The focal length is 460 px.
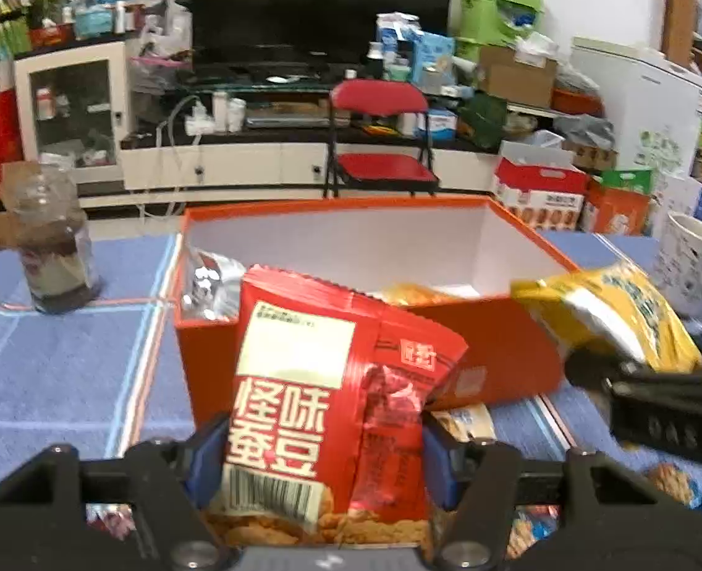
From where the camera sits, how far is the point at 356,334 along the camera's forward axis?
0.148 metres

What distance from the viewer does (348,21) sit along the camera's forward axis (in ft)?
5.248

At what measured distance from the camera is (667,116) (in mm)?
1617

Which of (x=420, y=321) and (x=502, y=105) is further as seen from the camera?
(x=502, y=105)

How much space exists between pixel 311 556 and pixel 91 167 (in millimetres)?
1810

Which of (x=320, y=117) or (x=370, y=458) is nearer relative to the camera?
(x=370, y=458)

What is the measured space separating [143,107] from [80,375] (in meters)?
1.501

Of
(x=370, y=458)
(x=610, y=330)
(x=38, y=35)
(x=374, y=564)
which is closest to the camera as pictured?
(x=374, y=564)

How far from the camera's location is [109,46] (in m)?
1.316

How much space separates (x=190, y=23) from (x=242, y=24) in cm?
21.4

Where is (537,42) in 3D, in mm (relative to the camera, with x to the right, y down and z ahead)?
(763, -992, 1586)

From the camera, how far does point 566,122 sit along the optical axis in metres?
1.628

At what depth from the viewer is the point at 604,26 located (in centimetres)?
187.9

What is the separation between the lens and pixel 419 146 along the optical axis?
5.188 ft

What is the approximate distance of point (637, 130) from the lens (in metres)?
1.641

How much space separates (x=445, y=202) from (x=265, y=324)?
0.314 metres

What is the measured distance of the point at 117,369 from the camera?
0.340 meters

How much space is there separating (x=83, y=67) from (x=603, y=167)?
207.8cm

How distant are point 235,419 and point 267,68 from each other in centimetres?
176.5

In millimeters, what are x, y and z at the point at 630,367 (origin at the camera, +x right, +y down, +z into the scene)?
(121, 34, 172)

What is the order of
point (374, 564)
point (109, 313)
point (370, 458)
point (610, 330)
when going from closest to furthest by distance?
point (374, 564)
point (370, 458)
point (610, 330)
point (109, 313)

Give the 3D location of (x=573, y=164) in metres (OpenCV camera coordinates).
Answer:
(0.891, -0.491, 1.650)

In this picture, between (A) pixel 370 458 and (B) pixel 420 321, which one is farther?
(B) pixel 420 321
